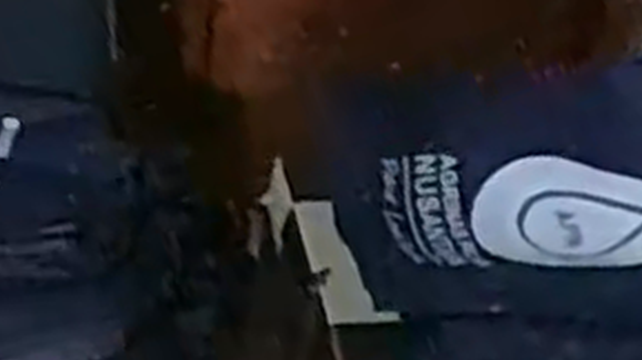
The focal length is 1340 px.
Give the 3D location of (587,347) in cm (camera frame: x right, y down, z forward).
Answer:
(19.2, 12.1, 98.0)

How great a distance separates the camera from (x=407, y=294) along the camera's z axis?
3.427 ft

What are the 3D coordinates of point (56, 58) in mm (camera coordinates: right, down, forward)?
(-316, -145, 1587)

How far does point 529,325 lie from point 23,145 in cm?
70.9

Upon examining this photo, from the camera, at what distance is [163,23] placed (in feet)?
5.202

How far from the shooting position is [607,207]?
42.06 inches

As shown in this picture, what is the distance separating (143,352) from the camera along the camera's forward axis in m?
1.387

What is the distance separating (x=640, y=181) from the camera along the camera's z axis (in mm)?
1072

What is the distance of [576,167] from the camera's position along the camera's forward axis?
42.67 inches

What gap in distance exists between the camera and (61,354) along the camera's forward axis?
136.0cm

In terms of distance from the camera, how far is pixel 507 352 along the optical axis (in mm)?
994

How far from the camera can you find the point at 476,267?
1.020 metres

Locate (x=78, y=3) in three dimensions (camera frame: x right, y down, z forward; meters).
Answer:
(-0.285, -0.208, 1.561)
